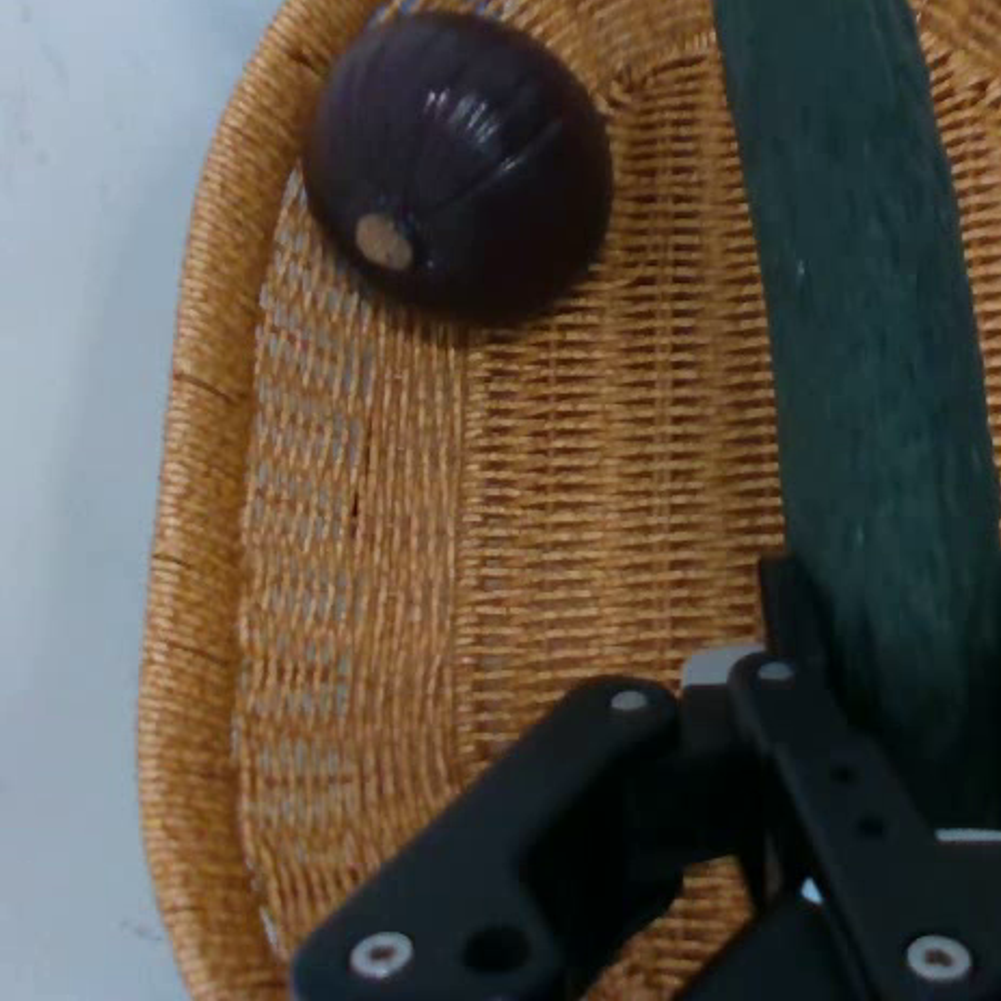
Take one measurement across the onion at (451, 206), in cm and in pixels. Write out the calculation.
Real size ≈ 6.7 cm
Edges: (433, 310), (486, 18)
Apparent size = sqrt((486 - 433)^2 + (310 - 18)^2) = 297 px
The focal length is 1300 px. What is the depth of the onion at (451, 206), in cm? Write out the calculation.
Distance from the camera = focal length * real size / apparent size = 1300 * 6.7 / 297 = 29.3 cm
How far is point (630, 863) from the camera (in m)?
0.144
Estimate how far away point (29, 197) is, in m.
0.373
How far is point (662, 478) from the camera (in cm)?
32.4
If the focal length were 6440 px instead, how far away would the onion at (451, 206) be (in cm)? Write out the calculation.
Distance from the camera = focal length * real size / apparent size = 6440 * 6.7 / 297 = 145.3 cm
